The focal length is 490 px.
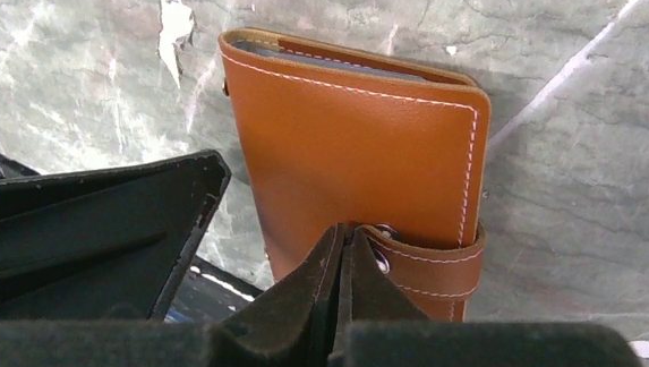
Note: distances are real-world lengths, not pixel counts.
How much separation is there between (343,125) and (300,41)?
2.9 centimetres

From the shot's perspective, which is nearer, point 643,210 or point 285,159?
point 643,210

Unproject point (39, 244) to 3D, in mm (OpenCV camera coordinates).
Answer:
(-75, 16, 135)

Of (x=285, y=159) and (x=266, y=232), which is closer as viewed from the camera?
(x=285, y=159)

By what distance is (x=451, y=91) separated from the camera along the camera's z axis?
105 mm

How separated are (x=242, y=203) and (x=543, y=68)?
0.130 metres

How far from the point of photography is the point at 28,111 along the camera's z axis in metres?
0.247

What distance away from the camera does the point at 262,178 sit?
158mm

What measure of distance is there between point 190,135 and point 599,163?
0.464ft

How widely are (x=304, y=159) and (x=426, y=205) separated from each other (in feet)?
0.122

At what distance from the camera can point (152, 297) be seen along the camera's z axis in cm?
14.4

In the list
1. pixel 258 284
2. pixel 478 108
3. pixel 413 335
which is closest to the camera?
pixel 413 335

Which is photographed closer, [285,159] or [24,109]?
[285,159]

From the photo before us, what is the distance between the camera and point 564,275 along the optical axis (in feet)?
0.461

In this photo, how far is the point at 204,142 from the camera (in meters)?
0.190

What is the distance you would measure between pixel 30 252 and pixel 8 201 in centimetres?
1.4

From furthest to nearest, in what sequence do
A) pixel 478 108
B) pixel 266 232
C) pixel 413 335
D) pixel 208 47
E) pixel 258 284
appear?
pixel 258 284 → pixel 266 232 → pixel 208 47 → pixel 478 108 → pixel 413 335

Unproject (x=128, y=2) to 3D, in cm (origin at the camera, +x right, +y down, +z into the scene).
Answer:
(-6.4, -5.9, 16.5)

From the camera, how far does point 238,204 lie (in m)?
0.204

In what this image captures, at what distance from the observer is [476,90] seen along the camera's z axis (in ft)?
0.339

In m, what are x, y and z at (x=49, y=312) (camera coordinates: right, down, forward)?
(-0.069, 0.032, 0.130)

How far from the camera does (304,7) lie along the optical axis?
0.131 metres
